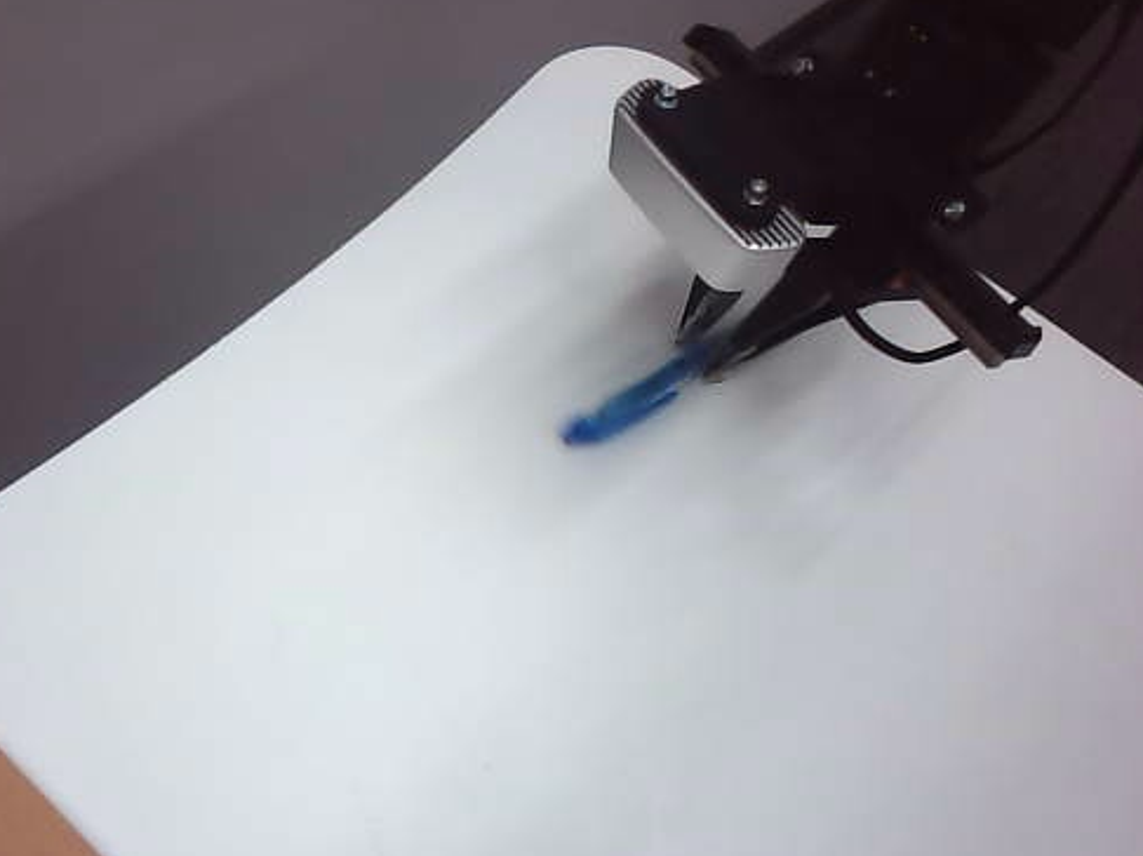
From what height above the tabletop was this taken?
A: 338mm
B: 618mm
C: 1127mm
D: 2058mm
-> A
